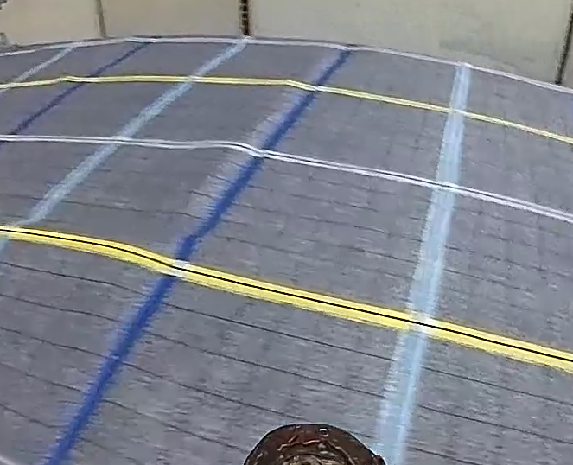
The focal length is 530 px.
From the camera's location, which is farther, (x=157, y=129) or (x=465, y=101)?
(x=465, y=101)

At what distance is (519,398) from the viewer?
0.547ft

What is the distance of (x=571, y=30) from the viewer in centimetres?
65.8

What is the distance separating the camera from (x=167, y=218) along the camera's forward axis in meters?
0.257

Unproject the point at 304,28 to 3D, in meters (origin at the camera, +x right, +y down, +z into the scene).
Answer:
(0.025, -0.331, 0.809)

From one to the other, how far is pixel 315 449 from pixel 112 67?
44.5 centimetres

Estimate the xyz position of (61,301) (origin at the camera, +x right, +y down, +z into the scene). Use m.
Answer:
(-0.097, 0.026, 0.214)

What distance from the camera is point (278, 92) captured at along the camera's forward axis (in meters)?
0.382

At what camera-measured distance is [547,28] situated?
26.44 inches

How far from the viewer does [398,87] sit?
15.38 inches

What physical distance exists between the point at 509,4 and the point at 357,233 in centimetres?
62.0

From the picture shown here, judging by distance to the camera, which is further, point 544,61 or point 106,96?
point 544,61

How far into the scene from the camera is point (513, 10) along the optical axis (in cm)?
68.0

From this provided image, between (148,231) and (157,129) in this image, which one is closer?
(148,231)

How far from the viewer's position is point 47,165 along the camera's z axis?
1.038ft

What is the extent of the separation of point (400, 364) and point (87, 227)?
0.167 meters

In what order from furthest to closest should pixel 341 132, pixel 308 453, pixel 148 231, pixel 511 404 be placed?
pixel 341 132 > pixel 148 231 > pixel 511 404 > pixel 308 453

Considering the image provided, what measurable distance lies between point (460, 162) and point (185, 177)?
15.6cm

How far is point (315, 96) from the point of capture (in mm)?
376

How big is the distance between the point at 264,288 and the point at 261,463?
114 mm

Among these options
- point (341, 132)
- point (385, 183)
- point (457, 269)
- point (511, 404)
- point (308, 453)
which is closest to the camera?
point (308, 453)

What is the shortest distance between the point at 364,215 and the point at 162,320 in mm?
109

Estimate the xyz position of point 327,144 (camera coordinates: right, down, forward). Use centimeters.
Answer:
(2.4, -5.3, 31.4)
